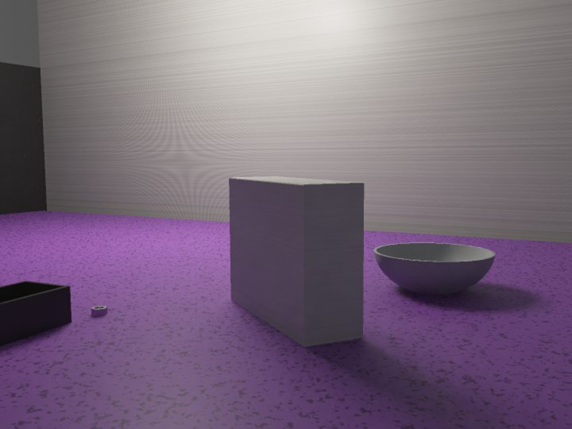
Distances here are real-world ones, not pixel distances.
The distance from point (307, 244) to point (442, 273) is 20.2 centimeters.
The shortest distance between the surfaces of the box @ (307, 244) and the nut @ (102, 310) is 12.2 centimeters.
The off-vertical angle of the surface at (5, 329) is 0°.
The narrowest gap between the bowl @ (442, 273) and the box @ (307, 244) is 10.0 centimeters.
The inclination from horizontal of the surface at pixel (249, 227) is 90°.
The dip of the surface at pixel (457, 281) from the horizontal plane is 51°.
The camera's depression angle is 6°.
